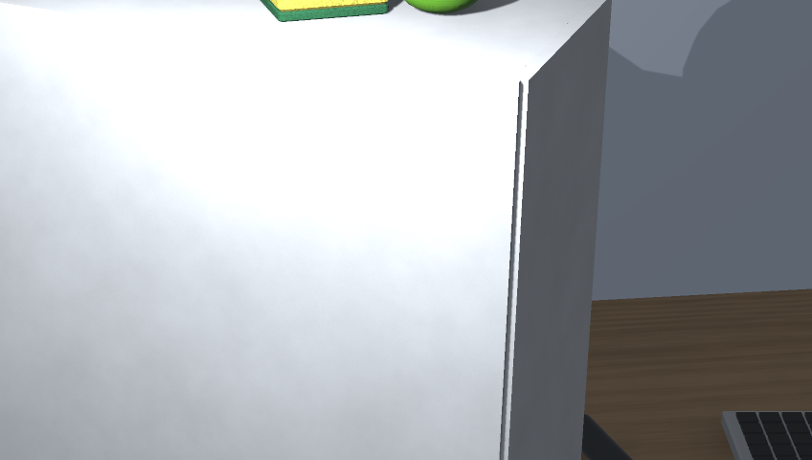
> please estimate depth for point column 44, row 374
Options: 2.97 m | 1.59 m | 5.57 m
1.59 m
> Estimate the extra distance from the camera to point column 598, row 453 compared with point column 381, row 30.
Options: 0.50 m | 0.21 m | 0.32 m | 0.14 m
0.50 m
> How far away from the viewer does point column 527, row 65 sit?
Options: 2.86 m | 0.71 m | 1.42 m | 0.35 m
1.42 m
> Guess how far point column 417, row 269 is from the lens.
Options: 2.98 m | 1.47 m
1.47 m
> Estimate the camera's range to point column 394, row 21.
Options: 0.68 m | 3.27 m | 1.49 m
1.49 m
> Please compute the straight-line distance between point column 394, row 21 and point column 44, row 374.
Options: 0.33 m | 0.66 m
0.33 m
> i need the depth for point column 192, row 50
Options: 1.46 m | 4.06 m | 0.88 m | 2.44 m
1.46 m
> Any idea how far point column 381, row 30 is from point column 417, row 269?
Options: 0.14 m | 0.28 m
0.14 m
